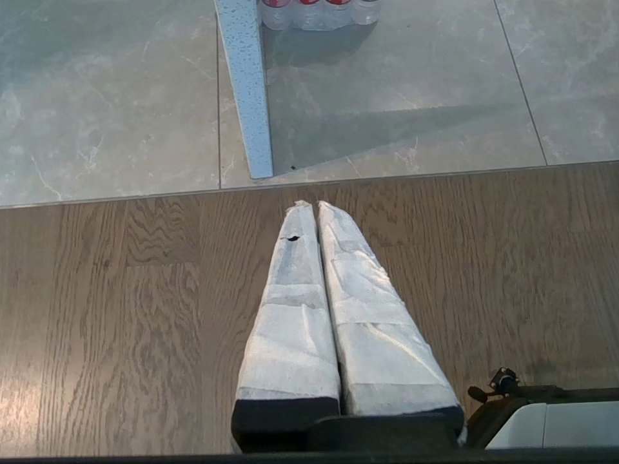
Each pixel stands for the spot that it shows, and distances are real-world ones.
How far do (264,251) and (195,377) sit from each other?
0.24 m

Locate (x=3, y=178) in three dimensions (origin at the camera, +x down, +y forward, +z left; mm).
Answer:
(-103, 763, 590)

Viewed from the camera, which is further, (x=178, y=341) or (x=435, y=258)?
(x=435, y=258)

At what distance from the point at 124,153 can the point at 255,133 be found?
314mm

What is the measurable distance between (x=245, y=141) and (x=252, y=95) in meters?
0.11

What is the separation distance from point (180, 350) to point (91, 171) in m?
0.39

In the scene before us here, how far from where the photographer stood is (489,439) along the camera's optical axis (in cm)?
43.6

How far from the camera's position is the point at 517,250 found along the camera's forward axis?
0.77m

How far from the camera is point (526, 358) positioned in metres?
0.70

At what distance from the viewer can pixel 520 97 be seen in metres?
0.88

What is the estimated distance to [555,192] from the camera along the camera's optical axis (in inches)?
31.76

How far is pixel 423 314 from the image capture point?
717mm

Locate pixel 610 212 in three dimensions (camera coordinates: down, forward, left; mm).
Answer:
(-35, 797, -541)

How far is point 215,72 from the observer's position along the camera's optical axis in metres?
0.87

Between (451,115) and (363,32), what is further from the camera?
(363,32)

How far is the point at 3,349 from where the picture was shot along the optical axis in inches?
25.88

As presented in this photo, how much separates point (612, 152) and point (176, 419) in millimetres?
923

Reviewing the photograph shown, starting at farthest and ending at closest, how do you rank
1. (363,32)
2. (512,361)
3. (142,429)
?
(363,32), (512,361), (142,429)

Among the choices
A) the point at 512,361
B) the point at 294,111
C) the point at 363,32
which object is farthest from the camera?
the point at 363,32

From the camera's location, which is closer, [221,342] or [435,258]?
[221,342]

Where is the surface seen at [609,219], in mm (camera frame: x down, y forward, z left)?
(-22, 793, -536)

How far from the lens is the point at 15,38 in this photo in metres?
0.88

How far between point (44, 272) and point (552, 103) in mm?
1020
